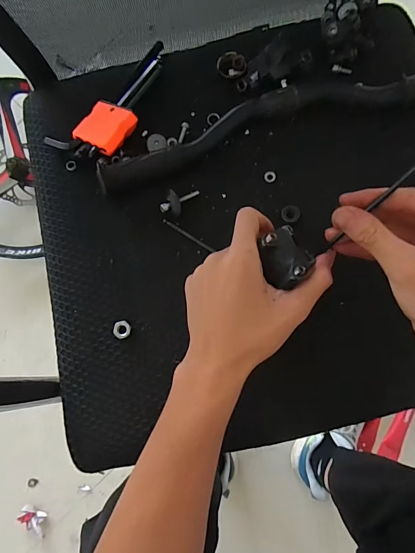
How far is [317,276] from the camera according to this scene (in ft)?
0.858

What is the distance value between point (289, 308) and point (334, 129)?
23.8 cm

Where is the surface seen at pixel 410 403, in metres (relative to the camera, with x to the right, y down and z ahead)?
(0.199, 0.124, 0.336)

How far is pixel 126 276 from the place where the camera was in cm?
35.7

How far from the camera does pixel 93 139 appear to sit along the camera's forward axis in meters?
0.353

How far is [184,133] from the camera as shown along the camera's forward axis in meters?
0.379

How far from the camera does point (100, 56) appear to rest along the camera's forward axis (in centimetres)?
85.3

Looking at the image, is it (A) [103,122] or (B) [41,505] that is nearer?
(A) [103,122]

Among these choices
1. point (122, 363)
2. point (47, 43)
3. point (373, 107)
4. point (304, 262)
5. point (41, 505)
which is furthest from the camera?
point (47, 43)

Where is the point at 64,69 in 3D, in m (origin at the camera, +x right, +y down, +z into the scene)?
(-0.367, -0.532, 0.882)

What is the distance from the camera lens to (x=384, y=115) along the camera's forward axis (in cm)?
37.7

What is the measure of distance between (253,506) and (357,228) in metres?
0.730

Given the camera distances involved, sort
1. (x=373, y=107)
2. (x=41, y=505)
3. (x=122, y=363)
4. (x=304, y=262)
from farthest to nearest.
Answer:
(x=41, y=505) > (x=373, y=107) > (x=122, y=363) > (x=304, y=262)

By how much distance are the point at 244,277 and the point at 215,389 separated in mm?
82

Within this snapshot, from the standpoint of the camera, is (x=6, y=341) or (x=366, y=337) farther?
(x=6, y=341)

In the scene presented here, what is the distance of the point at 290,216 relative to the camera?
356mm

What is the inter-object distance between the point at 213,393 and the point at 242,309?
63 millimetres

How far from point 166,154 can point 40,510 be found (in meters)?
0.829

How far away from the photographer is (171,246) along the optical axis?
0.361 meters

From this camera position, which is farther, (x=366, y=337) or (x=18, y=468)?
(x=18, y=468)

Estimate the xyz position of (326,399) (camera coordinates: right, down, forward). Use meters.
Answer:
(0.128, 0.132, 0.368)

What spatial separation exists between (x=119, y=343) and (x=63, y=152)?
216 millimetres

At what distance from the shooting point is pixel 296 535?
0.738 metres
